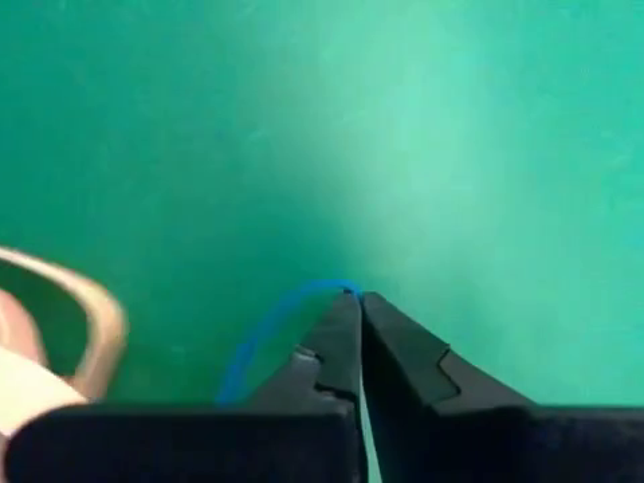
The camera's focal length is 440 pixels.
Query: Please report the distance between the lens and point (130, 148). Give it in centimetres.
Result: 13.3 centimetres
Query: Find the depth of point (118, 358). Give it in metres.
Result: 0.134 metres
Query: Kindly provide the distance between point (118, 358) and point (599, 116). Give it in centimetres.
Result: 16.8 centimetres
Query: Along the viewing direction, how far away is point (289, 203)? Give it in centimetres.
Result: 13.5 centimetres
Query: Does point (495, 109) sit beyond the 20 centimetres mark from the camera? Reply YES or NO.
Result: NO
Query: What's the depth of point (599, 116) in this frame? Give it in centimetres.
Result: 13.7 centimetres
